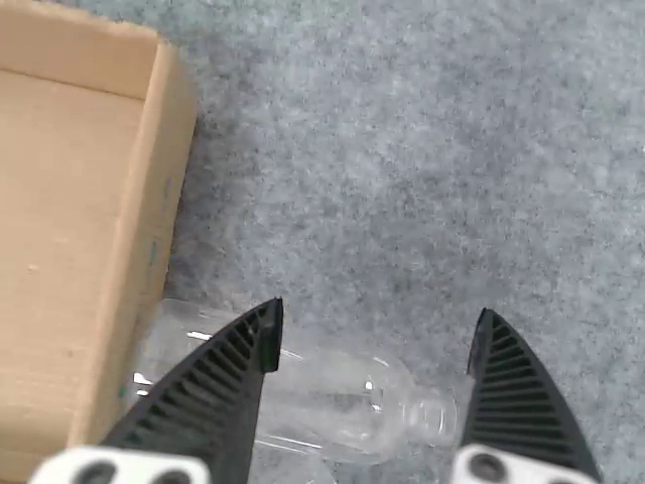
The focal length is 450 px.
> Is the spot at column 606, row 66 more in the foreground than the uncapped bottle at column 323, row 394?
No.
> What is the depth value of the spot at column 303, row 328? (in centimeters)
18.8 cm.
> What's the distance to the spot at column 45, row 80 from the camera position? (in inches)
Estimated at 7.2 in.
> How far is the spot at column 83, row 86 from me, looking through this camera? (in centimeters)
The depth is 18.4 cm.
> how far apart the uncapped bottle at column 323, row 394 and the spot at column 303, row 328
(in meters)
It comes to 0.028 m.
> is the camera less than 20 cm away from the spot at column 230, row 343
Yes.
